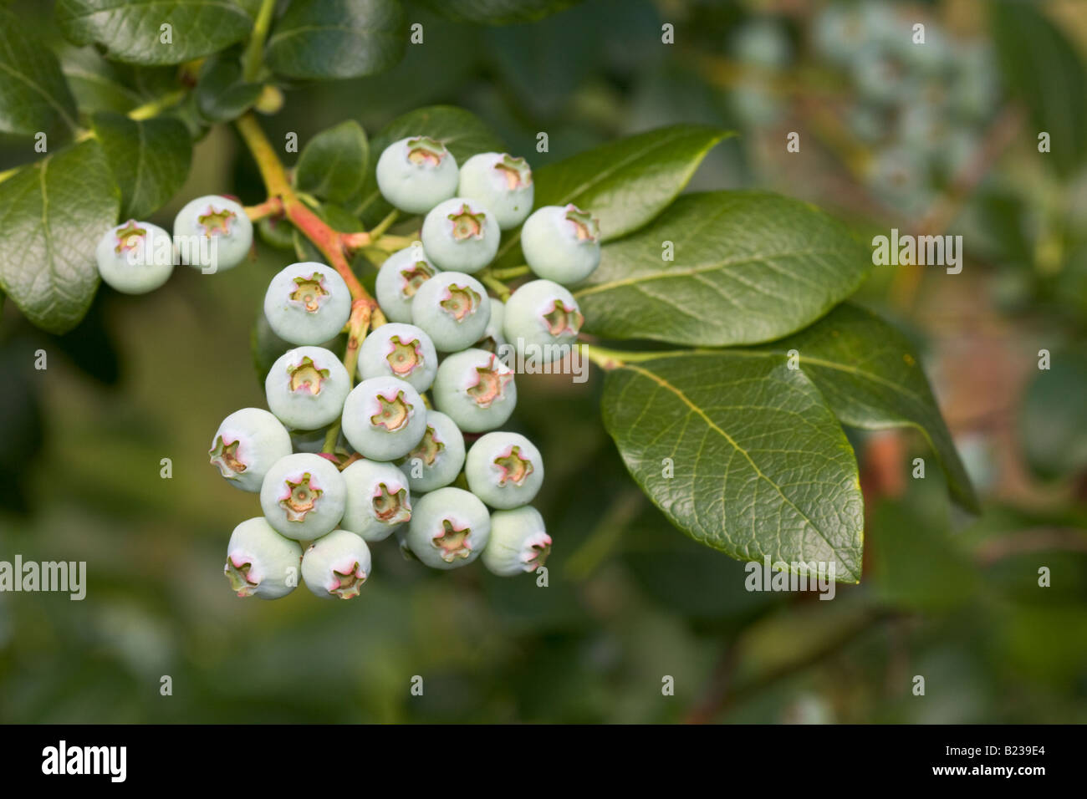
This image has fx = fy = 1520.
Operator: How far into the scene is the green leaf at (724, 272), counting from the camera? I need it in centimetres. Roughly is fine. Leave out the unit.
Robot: 26
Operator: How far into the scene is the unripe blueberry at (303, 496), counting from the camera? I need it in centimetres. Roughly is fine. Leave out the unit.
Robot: 21
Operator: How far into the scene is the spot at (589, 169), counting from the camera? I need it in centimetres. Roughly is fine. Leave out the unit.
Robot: 26
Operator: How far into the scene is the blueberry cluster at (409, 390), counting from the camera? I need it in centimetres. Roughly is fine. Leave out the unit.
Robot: 21
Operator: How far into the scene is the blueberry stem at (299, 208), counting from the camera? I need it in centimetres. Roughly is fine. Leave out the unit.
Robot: 25
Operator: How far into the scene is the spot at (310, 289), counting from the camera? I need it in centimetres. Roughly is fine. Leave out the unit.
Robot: 22
